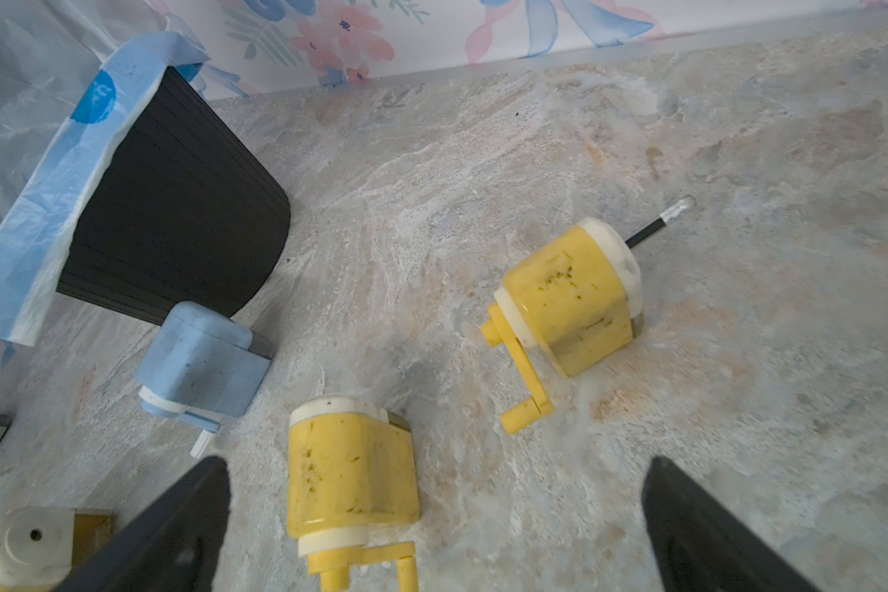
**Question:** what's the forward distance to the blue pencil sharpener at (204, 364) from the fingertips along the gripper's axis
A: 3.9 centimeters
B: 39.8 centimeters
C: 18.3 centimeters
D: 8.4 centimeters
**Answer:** C: 18.3 centimeters

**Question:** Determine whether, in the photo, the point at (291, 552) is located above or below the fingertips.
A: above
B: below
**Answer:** B: below

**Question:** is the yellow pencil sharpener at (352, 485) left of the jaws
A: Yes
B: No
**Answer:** A: Yes

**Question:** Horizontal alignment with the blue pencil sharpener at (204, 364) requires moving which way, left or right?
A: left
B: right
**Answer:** A: left

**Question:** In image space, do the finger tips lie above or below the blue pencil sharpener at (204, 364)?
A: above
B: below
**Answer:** B: below

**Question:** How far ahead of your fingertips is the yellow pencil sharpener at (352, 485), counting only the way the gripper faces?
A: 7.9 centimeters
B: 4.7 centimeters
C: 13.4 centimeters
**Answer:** A: 7.9 centimeters

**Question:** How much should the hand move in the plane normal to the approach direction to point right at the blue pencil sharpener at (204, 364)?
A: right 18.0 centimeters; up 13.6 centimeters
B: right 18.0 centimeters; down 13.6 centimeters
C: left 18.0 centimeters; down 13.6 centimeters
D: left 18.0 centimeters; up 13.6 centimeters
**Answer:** C: left 18.0 centimeters; down 13.6 centimeters

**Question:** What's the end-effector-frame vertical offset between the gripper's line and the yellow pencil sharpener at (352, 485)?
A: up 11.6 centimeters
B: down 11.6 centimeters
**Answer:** B: down 11.6 centimeters

